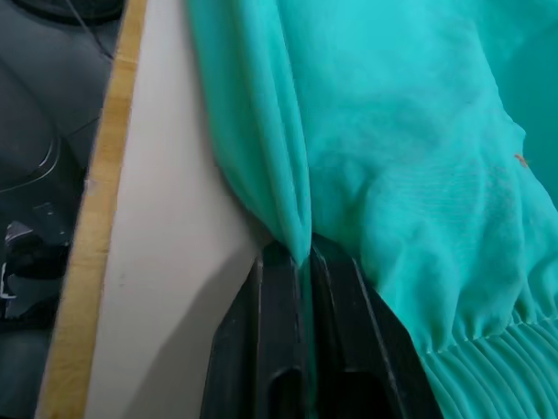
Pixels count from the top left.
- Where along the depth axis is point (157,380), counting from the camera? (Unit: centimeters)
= 7.8
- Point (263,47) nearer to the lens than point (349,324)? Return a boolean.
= False
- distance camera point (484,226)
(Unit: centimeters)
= 10.7
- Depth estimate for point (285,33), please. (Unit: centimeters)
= 10.0
